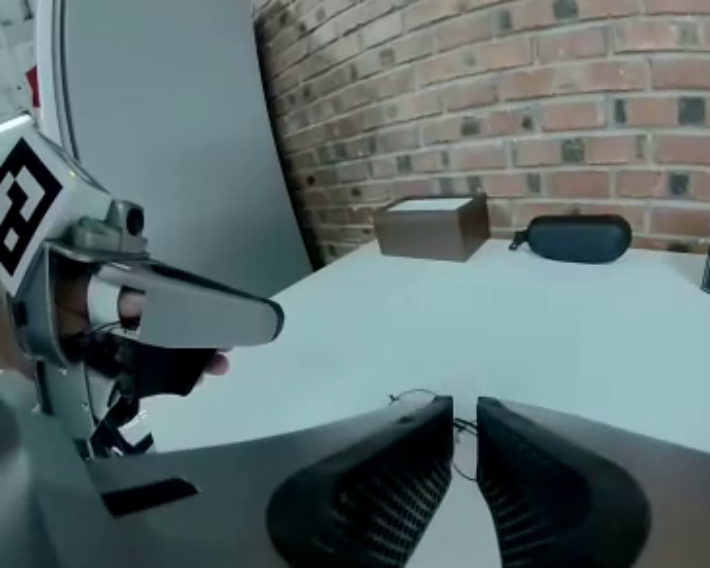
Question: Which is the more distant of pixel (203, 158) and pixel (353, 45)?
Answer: pixel (203, 158)

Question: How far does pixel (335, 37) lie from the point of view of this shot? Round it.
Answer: 0.58 m

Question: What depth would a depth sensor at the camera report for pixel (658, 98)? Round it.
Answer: 0.22 m

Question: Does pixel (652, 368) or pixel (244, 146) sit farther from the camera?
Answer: pixel (244, 146)

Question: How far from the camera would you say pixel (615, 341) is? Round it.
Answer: 0.22 m

